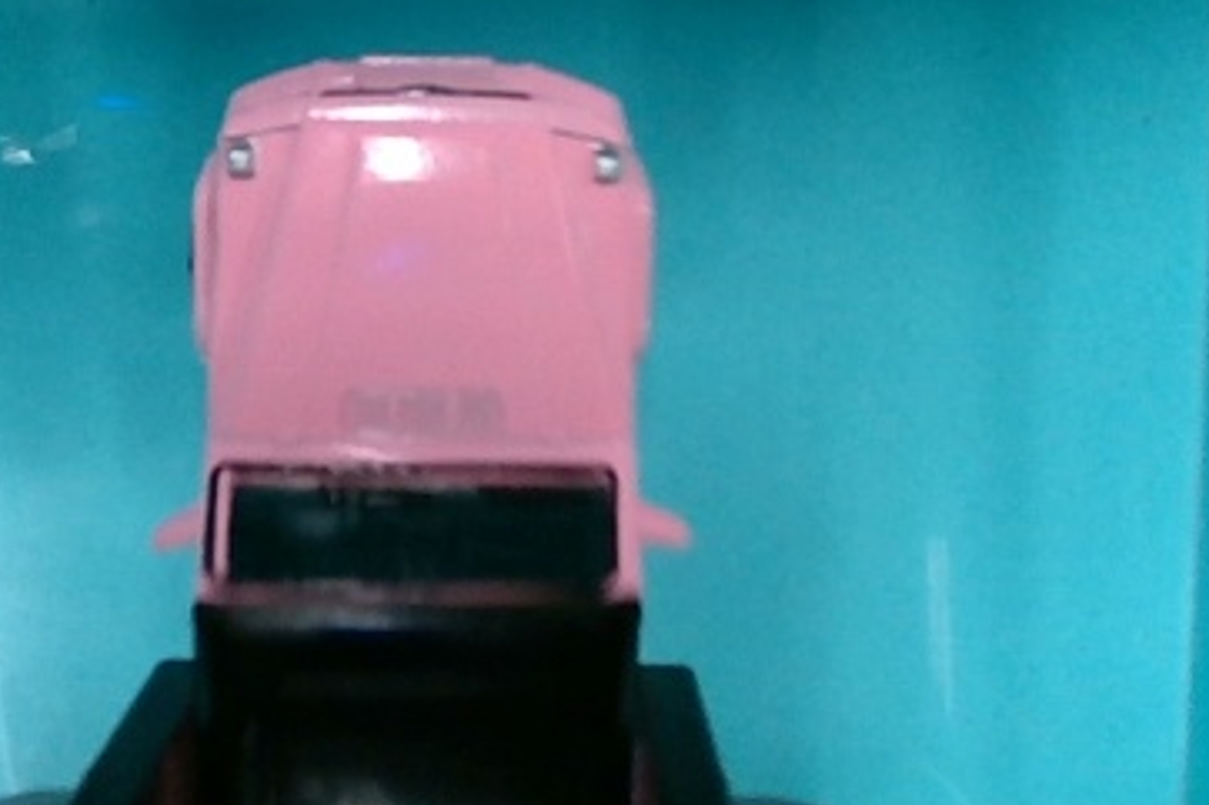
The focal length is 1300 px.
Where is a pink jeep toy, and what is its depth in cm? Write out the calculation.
Position in the image: (419, 225)
Edges: (424, 61), (424, 586)
Size in pixels = 586 - 61 = 525 px
Real size ≈ 5.5 cm
Depth = focal length × real size / size in pixels = 1300 × 5.5 / 525 = 13.6 cm
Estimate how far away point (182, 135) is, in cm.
18.5
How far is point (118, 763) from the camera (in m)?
0.13
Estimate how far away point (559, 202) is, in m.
0.14
